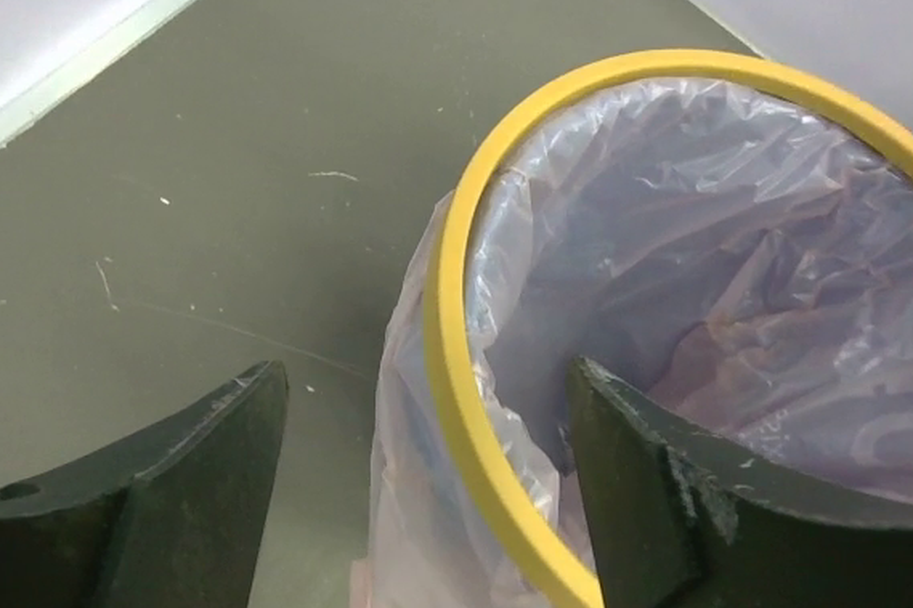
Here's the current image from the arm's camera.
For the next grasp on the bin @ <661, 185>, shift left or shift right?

right

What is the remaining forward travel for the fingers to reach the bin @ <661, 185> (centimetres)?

14.9 centimetres

